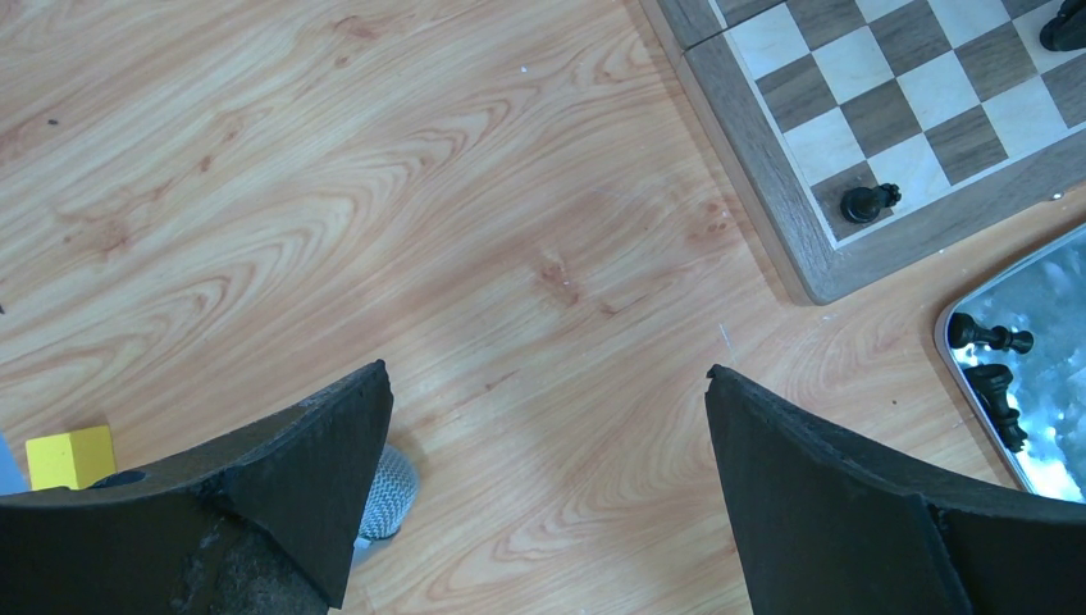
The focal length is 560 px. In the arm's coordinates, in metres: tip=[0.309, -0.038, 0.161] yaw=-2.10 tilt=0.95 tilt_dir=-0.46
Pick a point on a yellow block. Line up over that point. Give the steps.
Yellow block: at (69, 458)
Going straight down, the gripper lands at: (572, 361)
Gap right in the image ≈ -0.262 m
Gap up in the image ≈ -0.056 m
Image right, in the arm's axes = (cos(yaw), sin(yaw)) = (cos(-2.10), sin(-2.10)) = (-0.505, -0.863)
Image up, in the arm's axes = (-sin(yaw), cos(yaw)) = (0.863, -0.505)
Move = gap right · image right + gap up · image up = -0.262 · (-0.505, -0.863) + (-0.056) · (0.863, -0.505) = (0.084, 0.254) m
New position = tip + move = (0.309, -0.038) + (0.084, 0.254) = (0.393, 0.216) m
Length of the move = √(0.084² + 0.254²) = 0.268 m
Lined up before moving (within 0.02 m)? 0.268 ≥ 0.02, so no
